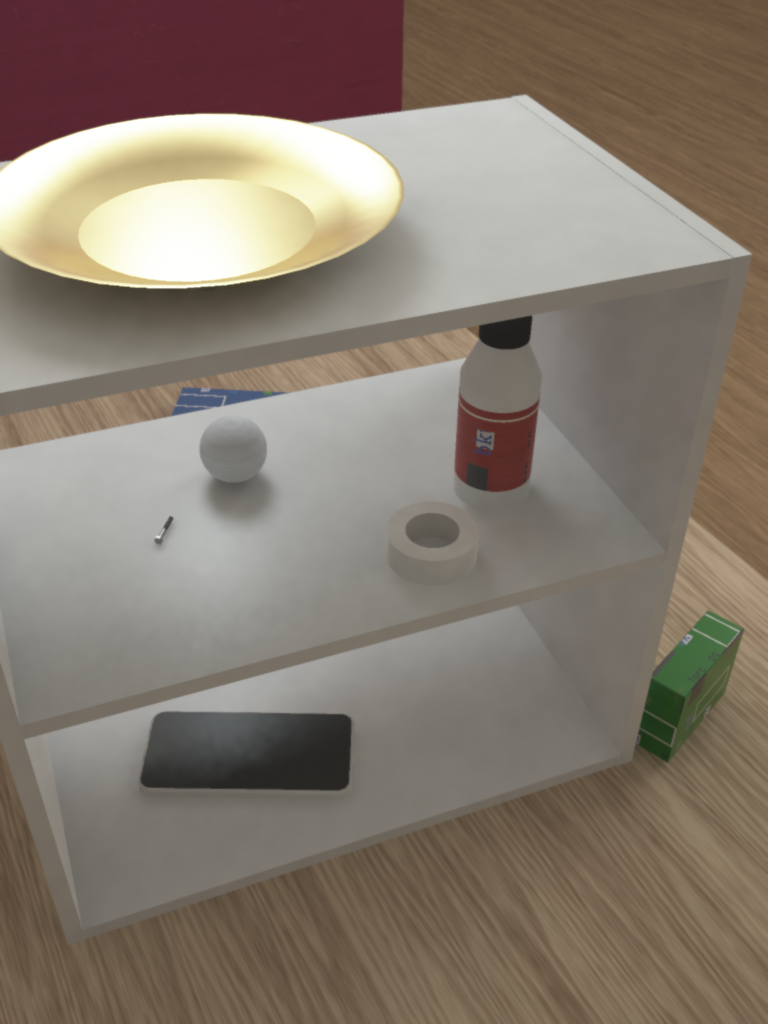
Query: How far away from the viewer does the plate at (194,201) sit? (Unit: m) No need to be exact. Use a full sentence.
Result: Seen from the camera, the plate at (194,201) lies at a depth of 0.57 meters.
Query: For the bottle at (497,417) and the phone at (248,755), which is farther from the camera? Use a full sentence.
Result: Of the pair the bottle at (497,417) and the phone at (248,755), the one farther out is the phone.
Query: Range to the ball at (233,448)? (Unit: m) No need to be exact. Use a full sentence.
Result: The ball at (233,448) lies at roughly 0.68 meters from the camera.
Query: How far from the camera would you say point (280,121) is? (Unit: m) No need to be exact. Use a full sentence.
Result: Seen from the camera, point (280,121) lies at a depth of 0.61 meters.
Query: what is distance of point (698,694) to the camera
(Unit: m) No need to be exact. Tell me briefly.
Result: The z-distance from the camera to point (698,694) is 0.77 meters.
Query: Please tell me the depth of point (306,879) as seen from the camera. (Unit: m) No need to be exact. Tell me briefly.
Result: Along the camera's viewing axis, point (306,879) is 0.71 meters out.
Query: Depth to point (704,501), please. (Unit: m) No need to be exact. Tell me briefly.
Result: Point (704,501) sits 2.07 meters from the camera.
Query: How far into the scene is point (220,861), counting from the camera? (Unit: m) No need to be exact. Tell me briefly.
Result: Along the camera's viewing axis, point (220,861) is 0.71 meters out.
